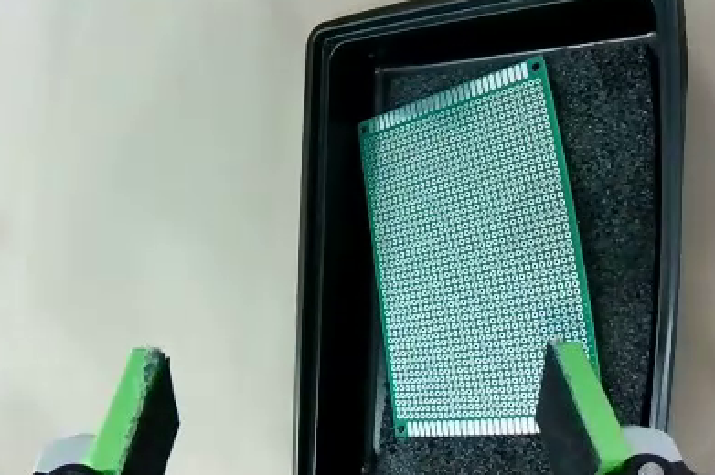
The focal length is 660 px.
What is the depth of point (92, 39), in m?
0.422
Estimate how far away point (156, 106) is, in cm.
36.1
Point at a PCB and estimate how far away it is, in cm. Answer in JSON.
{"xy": [478, 243], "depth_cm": 21.2}
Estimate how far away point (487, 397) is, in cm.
20.3
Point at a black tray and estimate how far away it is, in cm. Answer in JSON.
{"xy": [333, 273], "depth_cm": 23.7}
